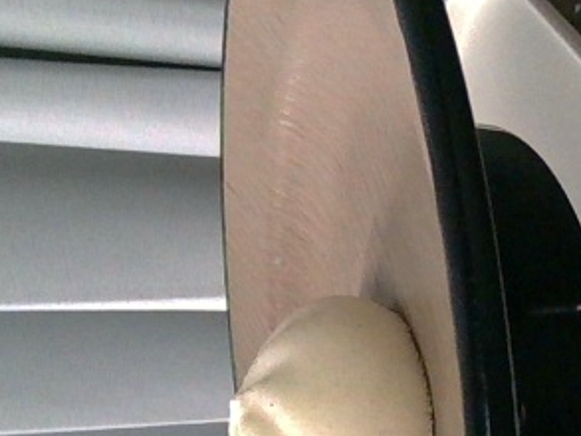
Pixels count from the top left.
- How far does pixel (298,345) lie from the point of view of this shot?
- 161 mm.
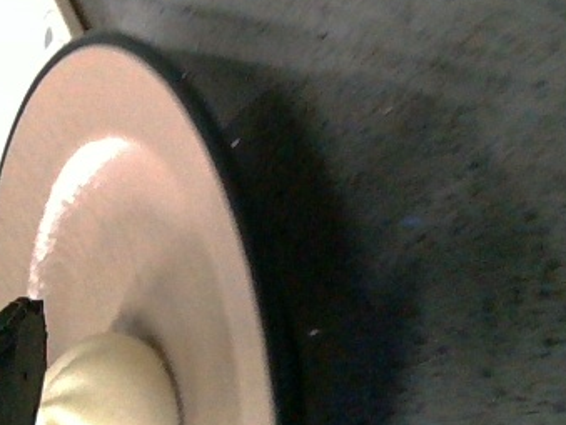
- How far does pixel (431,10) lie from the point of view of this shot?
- 157 mm.
